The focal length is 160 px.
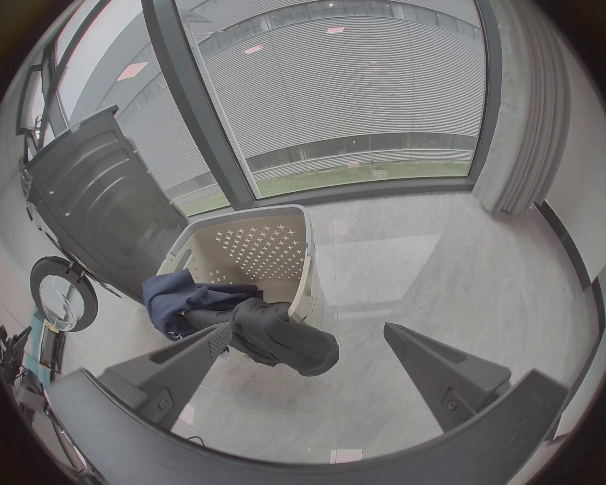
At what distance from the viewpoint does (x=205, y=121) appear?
1.855 ft

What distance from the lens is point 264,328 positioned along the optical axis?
190 millimetres

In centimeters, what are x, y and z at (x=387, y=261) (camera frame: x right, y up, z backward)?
(32.9, -7.8, -59.8)

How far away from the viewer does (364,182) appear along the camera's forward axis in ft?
2.927

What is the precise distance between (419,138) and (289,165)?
72.9 cm

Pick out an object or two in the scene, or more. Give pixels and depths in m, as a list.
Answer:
- black garment (284, 337): 0.197 m

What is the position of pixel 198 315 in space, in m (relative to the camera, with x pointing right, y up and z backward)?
(-0.197, -0.139, -0.260)

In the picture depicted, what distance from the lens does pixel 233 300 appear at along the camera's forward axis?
0.408 metres

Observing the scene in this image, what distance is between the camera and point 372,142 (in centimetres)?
72.5

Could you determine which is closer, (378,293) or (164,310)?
(164,310)

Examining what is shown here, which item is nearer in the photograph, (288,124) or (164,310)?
(164,310)

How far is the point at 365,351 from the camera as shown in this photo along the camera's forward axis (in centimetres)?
41.5

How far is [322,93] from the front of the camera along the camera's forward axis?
0.568 metres

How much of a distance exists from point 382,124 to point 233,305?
3.185 feet

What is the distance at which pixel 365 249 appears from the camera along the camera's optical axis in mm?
663

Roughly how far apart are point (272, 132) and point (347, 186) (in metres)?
0.499

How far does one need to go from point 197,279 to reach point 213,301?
0.440 ft

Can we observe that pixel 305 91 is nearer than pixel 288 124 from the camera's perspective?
Yes
